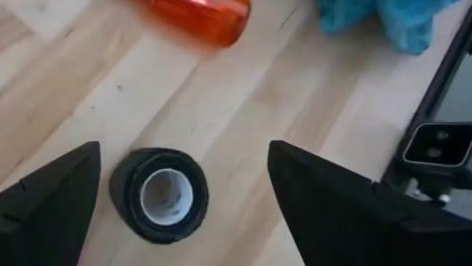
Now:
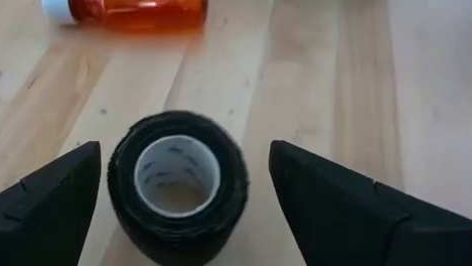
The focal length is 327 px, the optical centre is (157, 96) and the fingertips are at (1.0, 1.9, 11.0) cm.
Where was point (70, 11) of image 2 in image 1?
out of view
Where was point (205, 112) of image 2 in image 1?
[194, 118]
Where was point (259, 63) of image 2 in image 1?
[246, 97]
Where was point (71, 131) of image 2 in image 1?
[89, 95]
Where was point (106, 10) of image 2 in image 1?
out of view
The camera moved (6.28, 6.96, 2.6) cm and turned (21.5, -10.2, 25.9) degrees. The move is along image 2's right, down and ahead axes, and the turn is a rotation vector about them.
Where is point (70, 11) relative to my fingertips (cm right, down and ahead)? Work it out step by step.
Same point in image 1: out of view, so can't triangulate
Estimated depth ≈ 21.0 cm
Right of the camera = (x - centre x) · depth / focal length = (70 - 157) · 21.0 / 327 = -5.6 cm
Down from the camera = (y - centre y) · depth / focal length = (11 - 96) · 21.0 / 327 = -5.5 cm
From the fingertips = (right, down, depth) - fingertips = (-5.6, -5.5, 21.0) - (1.0, 1.9, 11.0) = (-6.6, -7.4, 10.0) cm
Is that point where the fingertips would close? no
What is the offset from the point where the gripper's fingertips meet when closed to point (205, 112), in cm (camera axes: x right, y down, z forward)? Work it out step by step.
Same point in image 1: (194, 118)
Lens distortion: small
Corrected for the turn = (194, 118) rotated by (-21.5, 10.2, -25.9) degrees = (297, 214)
Disparity in y = 214 - 112 = 102 px
Pixels from centre = 214 - 96 = 118 px
Depth = (focal length · move down - pixels from centre · move ahead) / disparity = (327 · 6.96 - 118 · 2.6) / 102 = (2275.92 - 306.8) / 102 = 1969.12 / 102 = 19.3 cm
Right of the camera = (x - centre x) · depth / focal length = (205 - 157) · 19.3 / 327 = 2.8 cm
Down from the camera = (y - centre y) · depth / focal length = (112 - 96) · 19.3 / 327 = 0.9 cm
From the fingertips = (right, down, depth) - fingertips = (2.8, 0.9, 19.3) - (1.0, 1.9, 11.0) = (1.8, -1.0, 8.3) cm
Is that point where the fingertips would close? no
